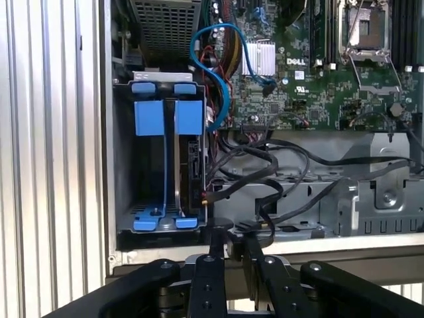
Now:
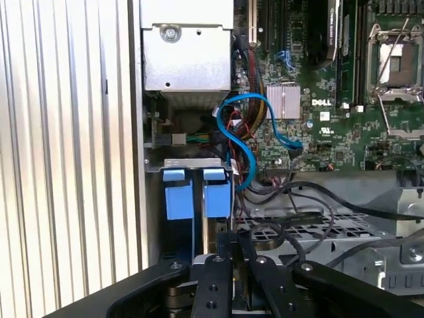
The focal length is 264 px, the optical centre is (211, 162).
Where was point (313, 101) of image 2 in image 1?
[288, 60]
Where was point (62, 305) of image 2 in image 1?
[26, 272]
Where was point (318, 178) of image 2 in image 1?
[295, 138]
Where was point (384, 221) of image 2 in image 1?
[357, 170]
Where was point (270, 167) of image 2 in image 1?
[247, 124]
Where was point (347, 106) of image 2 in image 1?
[320, 63]
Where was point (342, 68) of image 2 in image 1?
[314, 28]
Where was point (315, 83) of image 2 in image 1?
[290, 42]
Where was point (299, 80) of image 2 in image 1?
[274, 39]
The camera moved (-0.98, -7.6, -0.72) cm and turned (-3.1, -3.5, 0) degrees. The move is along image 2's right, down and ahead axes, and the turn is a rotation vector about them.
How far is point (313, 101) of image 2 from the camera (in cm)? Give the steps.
In image 1: (288, 60)
Lens distortion: small
Corrected for the turn = (288, 60) rotated by (3.1, 3.5, 0) degrees = (308, 41)
Disparity in y = 41 - 101 = -60 px
Pixels from centre = 41 - 162 = -121 px
Depth = (focal length × move down - pixels from centre × move ahead) / disparity = (264 × (-7.6) - (-121) × (-0.72)) / (-60) = (-2006.4 - 87.12) / (-60) = -2093.52 / (-60) = 34.9 cm
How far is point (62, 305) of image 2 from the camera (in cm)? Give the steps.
In image 1: (26, 272)
Lens distortion: small
Corrected for the turn = (26, 272) rotated by (3.1, 3.5, 0) degrees = (52, 252)
Disparity in y = 252 - 305 = -53 px
Pixels from centre = 252 - 162 = 90 px
Depth = (focal length × move down - pixels from centre × move ahead) / disparity = (264 × (-7.6) - 90 × (-0.72)) / (-53) = (-2006.4 - (-64.8)) / (-53) = -1941.6 / (-53) = 36.6 cm
